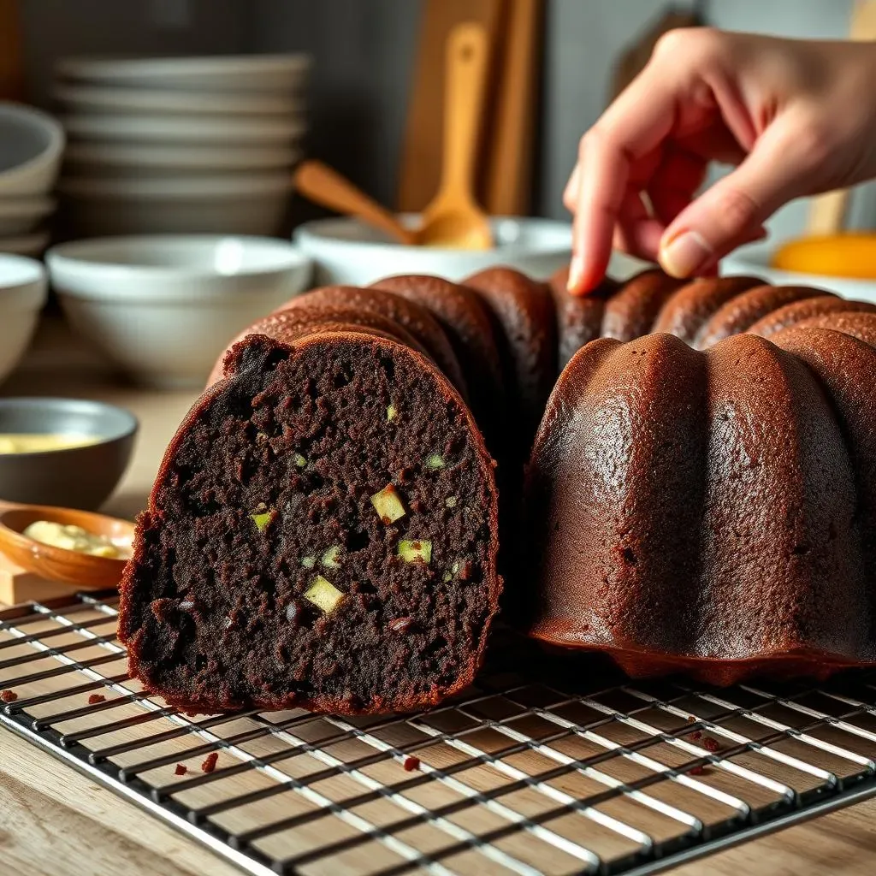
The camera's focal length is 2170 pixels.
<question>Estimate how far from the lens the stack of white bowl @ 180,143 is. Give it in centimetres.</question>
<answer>138.3</answer>
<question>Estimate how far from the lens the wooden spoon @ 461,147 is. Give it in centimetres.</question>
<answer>140.4</answer>
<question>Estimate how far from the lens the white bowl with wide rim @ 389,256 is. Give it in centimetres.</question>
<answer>126.1</answer>
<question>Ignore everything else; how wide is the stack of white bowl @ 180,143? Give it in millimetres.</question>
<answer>154</answer>
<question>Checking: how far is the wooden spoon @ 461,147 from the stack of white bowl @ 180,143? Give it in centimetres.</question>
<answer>18.0</answer>
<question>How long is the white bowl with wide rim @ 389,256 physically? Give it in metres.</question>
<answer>0.156</answer>
